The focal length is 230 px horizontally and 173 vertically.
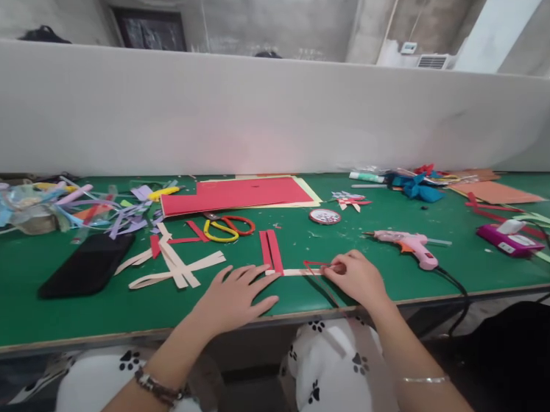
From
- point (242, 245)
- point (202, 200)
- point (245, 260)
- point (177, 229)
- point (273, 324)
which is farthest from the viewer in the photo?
point (202, 200)

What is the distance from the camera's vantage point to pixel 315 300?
33.0 centimetres

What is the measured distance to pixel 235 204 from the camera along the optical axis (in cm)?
59.8

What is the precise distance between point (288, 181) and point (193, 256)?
1.496 feet

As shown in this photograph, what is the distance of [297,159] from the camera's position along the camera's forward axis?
2.593 ft

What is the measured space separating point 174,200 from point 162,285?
317 mm

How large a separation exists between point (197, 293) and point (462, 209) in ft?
2.294

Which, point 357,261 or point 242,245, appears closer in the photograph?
point 357,261

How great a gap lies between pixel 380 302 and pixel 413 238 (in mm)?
223

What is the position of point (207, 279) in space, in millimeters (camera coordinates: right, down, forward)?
(-107, 154, 366)

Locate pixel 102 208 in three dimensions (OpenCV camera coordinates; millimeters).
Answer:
(-396, 9, 552)

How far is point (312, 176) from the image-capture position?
2.653 feet

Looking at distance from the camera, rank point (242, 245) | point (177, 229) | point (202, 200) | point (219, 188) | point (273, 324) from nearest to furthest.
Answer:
point (273, 324), point (242, 245), point (177, 229), point (202, 200), point (219, 188)

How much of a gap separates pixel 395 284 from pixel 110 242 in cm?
52.0

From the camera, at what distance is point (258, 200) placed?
2.047 feet

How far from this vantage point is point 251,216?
1.787 ft

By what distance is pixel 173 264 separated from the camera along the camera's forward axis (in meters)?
0.390

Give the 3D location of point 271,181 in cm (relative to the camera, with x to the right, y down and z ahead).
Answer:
(-1.2, -10.4, 75.8)

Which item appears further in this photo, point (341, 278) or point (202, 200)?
point (202, 200)

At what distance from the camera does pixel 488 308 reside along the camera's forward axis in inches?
39.85

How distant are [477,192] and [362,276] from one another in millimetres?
669

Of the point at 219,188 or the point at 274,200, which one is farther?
the point at 219,188

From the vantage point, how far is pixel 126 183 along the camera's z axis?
2.250ft
